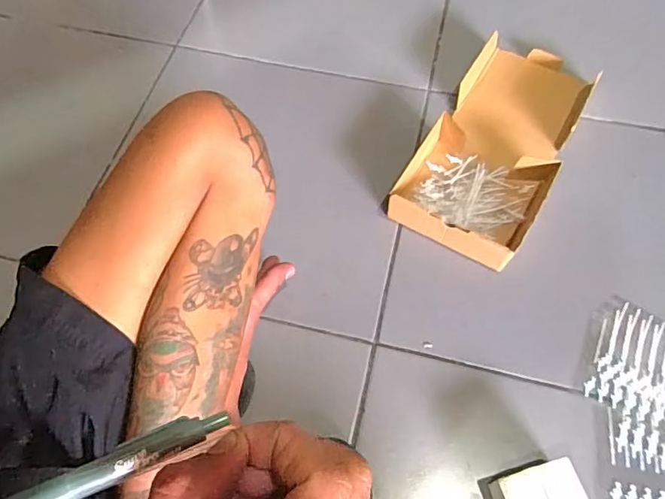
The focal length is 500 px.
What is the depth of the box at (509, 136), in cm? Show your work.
Opposite edges: (544, 49), (445, 247)
Physical size ≈ 29.9 cm
Size in pixels = √((544 - 445)² + (247 - 49)²) = 221 px
Depth = focal length · physical size / size in pixels = 500 · 29.9 / 221 = 67.6 cm
